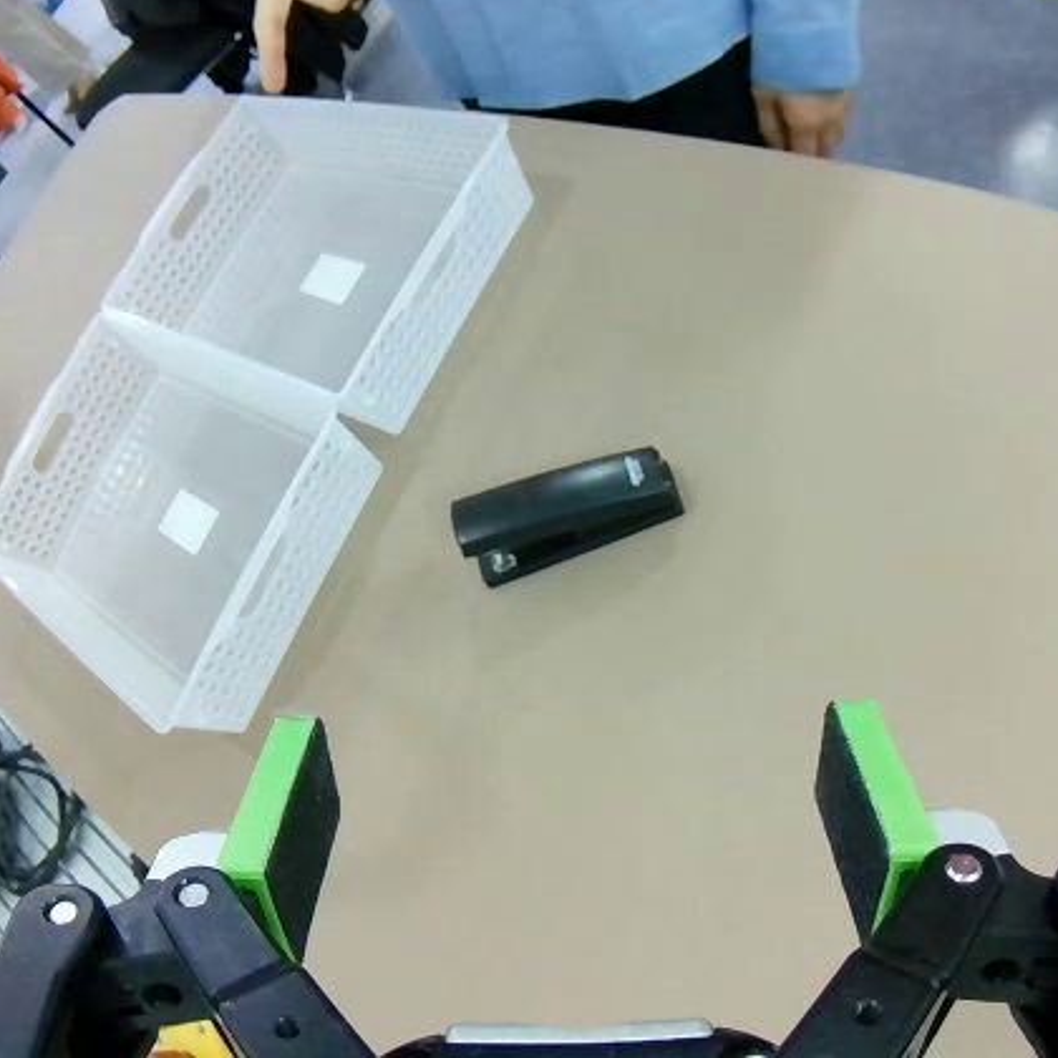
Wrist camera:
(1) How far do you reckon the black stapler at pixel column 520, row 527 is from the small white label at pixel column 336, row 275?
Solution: Roughly 30.0 cm.
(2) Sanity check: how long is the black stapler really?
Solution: 11.4 cm, roughly.
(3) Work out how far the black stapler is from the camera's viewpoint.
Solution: The depth is 46.4 cm.
